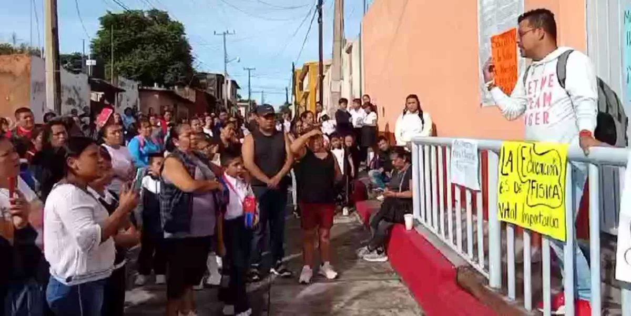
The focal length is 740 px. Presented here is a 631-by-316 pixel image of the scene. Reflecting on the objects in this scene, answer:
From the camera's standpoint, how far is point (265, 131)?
724cm

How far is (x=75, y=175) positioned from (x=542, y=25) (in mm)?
2710

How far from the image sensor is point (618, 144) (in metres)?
4.46

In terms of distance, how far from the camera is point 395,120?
14.8 m

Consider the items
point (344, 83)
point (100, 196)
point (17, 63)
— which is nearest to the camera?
point (100, 196)

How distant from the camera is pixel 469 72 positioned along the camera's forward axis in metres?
8.86

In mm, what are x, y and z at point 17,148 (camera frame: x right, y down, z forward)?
(-2105, -65, 5191)

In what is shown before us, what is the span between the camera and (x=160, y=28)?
59.6m

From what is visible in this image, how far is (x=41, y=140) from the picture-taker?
700 cm

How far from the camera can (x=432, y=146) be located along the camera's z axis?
6301mm

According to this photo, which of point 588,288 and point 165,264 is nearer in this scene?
point 588,288

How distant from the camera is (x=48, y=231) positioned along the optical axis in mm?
3822

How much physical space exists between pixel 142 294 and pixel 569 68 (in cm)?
458

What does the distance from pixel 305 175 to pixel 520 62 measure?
237 cm

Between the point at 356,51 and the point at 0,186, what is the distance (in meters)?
21.1

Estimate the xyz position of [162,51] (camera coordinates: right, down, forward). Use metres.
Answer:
(-12.24, -8.49, 58.97)

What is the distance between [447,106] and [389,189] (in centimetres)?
284

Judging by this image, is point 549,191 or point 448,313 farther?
point 448,313

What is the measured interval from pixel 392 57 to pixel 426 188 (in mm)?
8986

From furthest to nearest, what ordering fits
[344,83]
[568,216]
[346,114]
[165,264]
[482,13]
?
1. [344,83]
2. [346,114]
3. [482,13]
4. [165,264]
5. [568,216]

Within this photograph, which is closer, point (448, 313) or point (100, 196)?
point (100, 196)

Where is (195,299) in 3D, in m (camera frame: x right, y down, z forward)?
(-1.09, 1.29, 6.69)

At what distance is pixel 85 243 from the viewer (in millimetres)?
3773
